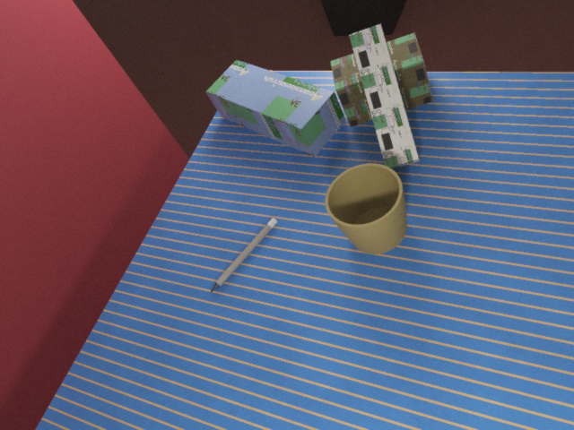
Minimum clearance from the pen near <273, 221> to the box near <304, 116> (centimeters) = 12.4 cm
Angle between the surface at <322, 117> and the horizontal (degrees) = 90 deg
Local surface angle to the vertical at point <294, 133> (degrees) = 0 deg
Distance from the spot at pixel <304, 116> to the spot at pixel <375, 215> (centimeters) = 18.9 cm
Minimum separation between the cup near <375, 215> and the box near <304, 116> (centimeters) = 13.3 cm
